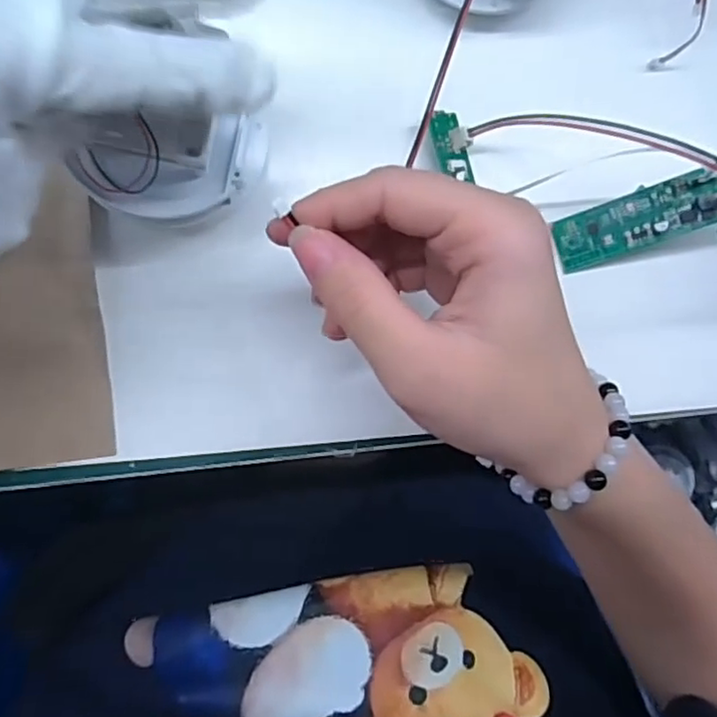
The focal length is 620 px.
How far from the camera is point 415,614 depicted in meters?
0.317

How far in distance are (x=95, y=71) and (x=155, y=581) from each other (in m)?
0.289

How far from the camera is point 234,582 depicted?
1.114ft

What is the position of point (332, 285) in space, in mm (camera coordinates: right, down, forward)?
(-7, -21, 167)

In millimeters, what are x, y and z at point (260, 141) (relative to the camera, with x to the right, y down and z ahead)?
(-38, -84, 231)

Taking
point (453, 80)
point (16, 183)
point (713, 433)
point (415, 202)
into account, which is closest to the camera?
point (16, 183)

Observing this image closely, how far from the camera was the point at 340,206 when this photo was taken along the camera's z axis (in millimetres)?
169

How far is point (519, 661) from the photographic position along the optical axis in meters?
0.296

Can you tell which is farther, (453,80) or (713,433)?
(713,433)

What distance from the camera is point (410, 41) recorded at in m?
0.245

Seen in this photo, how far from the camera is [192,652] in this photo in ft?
1.069

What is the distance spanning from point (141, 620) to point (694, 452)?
19.98 inches

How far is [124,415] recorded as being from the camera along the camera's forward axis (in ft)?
0.772

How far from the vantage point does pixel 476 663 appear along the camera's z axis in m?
0.301

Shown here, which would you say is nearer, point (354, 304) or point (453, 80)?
point (354, 304)

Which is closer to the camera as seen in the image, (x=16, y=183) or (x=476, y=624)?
(x=16, y=183)

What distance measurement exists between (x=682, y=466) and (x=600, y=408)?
0.494 metres

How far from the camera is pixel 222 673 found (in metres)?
0.323

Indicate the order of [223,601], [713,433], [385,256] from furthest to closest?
[713,433], [223,601], [385,256]

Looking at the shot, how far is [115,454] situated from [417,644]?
17.5cm

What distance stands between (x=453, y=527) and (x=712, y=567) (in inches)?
5.50

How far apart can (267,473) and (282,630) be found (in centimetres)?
7.9

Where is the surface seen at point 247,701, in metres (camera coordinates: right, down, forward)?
(-0.055, 0.165, 0.317)
